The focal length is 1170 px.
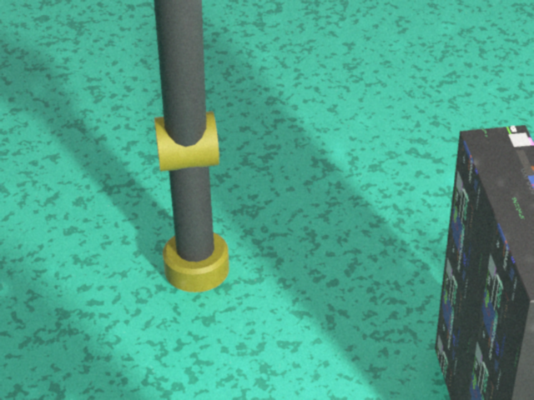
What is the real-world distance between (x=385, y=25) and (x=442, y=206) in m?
0.388

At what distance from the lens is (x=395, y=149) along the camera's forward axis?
4.710ft

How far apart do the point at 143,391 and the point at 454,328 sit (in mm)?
312

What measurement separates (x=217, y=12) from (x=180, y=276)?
0.564 metres

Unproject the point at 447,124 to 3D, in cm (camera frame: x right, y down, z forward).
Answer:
(22.8, -9.5, 147.2)

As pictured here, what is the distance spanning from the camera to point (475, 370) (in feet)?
3.384

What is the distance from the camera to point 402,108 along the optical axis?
149.8 centimetres

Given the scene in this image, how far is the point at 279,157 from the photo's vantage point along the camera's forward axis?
1428 mm

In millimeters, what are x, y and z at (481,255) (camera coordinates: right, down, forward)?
(179, 46, 971)

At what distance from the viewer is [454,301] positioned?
1.085 metres

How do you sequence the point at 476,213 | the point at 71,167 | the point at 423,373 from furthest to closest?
the point at 71,167 > the point at 423,373 > the point at 476,213

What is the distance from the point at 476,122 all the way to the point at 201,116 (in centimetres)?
49.1

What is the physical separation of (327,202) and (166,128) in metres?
0.298

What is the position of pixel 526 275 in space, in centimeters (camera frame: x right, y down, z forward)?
(19.4, 5.6, 87.0)

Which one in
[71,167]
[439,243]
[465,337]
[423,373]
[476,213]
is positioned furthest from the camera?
[71,167]

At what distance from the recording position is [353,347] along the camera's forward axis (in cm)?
119.4

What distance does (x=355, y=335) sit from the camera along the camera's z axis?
120.6 cm

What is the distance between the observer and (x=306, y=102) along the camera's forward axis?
1512mm

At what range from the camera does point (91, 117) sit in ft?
4.907

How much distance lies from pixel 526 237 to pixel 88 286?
0.541m

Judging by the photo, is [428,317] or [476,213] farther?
[428,317]

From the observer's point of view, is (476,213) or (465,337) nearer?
(476,213)

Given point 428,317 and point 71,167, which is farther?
point 71,167
